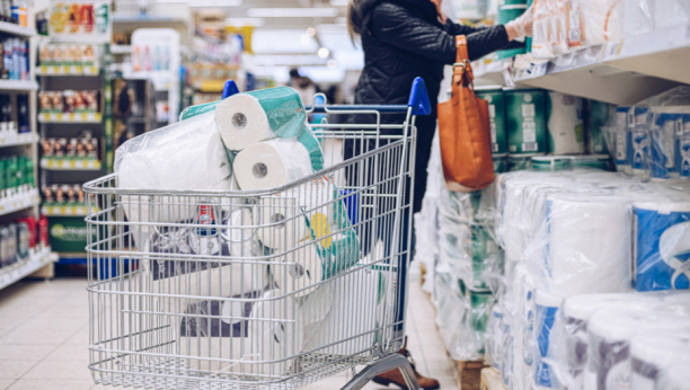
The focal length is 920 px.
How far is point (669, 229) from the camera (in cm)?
195.6
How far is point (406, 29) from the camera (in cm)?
280.5
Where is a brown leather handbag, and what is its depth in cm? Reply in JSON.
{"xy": [465, 131], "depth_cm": 272.6}
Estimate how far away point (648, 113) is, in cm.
231.9
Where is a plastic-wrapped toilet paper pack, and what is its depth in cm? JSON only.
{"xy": [170, 170], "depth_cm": 215.7}
